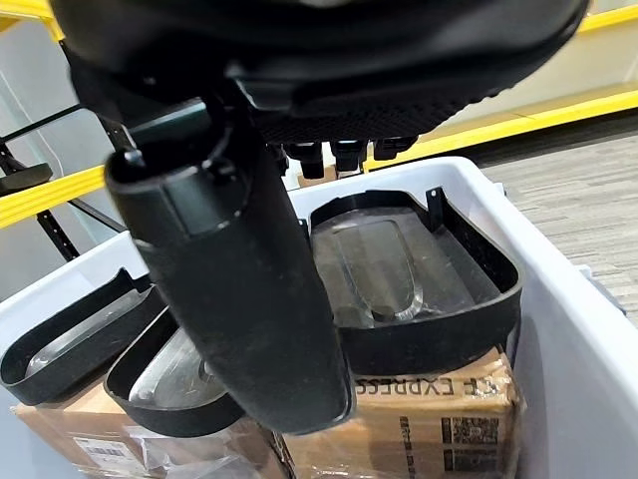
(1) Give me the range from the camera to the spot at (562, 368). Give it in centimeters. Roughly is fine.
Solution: 14 centimeters
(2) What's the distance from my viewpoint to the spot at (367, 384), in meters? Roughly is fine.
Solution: 0.17 meters
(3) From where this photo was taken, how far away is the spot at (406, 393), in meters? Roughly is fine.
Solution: 0.16 meters
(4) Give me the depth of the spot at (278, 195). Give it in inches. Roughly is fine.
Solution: 3 inches
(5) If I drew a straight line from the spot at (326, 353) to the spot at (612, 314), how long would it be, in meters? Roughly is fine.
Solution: 0.12 meters
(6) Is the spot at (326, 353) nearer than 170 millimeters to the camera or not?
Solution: yep
